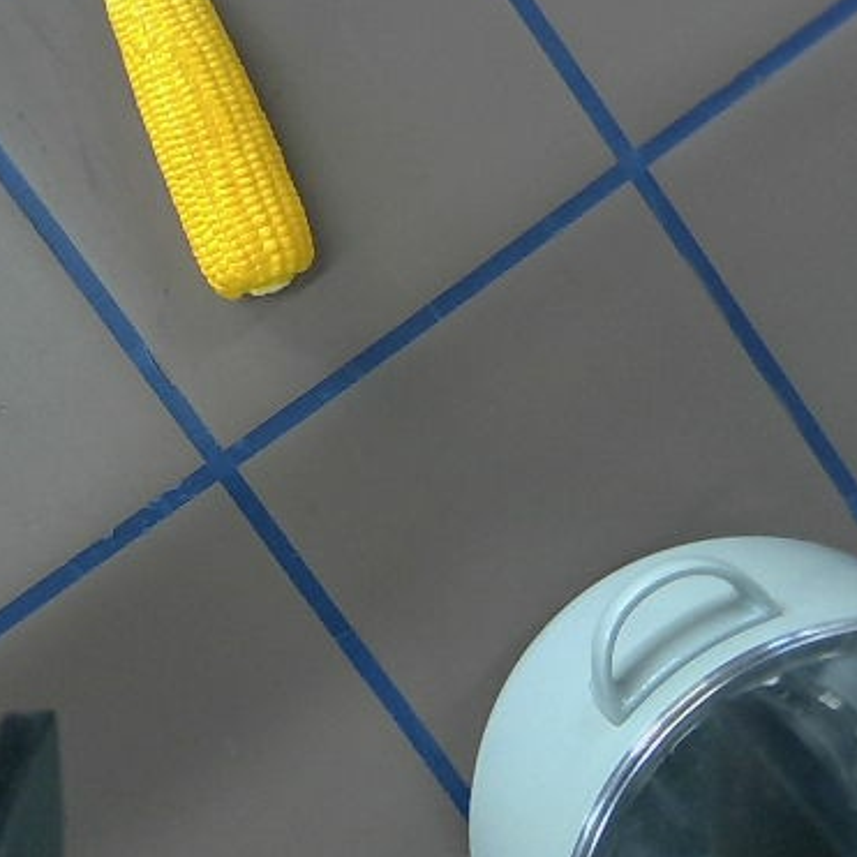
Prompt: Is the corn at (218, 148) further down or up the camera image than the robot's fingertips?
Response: In the camera image, the corn at (218, 148) appears further up.

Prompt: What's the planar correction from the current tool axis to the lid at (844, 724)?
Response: In gripper coordinates, pointing the fingers straight at the lid at (844, 724) calls for a shift of 22.8 centimetres right and 13.9 centimetres down.

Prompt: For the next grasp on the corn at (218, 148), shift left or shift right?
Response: Left.

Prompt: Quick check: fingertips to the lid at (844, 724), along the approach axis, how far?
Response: Approximately 29.2 centimetres.

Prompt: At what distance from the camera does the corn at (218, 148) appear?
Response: It's 43.9 centimetres away.

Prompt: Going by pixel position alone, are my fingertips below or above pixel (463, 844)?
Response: In the frame, the fingertips are above pixel (463, 844).

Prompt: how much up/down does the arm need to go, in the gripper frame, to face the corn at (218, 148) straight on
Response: You need 10.9 centimetres up.

